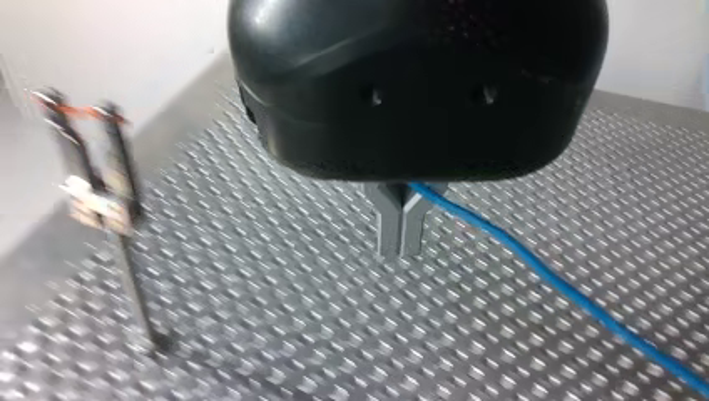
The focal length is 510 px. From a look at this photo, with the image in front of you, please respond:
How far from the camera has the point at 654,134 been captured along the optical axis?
23.49 inches

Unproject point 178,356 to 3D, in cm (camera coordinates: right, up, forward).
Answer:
(-11.2, -9.0, 31.5)

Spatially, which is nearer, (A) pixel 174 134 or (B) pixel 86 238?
(B) pixel 86 238

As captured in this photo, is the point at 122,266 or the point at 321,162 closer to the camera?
the point at 321,162

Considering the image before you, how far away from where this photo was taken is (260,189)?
0.445 metres

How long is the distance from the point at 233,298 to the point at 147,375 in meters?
0.073

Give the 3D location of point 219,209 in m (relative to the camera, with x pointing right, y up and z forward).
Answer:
(-0.115, 0.002, 0.420)

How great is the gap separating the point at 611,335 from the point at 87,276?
1.214 ft

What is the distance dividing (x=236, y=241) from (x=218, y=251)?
0.017 m

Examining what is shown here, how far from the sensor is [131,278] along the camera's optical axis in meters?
0.277

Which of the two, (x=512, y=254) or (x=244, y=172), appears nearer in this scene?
(x=512, y=254)

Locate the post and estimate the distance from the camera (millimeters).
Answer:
[126,243], 262 millimeters

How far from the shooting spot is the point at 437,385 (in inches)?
12.55

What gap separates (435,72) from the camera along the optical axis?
0.258ft

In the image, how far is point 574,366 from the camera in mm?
339

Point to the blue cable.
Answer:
[542, 276]

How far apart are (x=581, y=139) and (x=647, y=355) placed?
0.941 ft

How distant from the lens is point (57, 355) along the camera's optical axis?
1.009ft

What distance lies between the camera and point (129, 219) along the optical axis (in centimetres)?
23.9
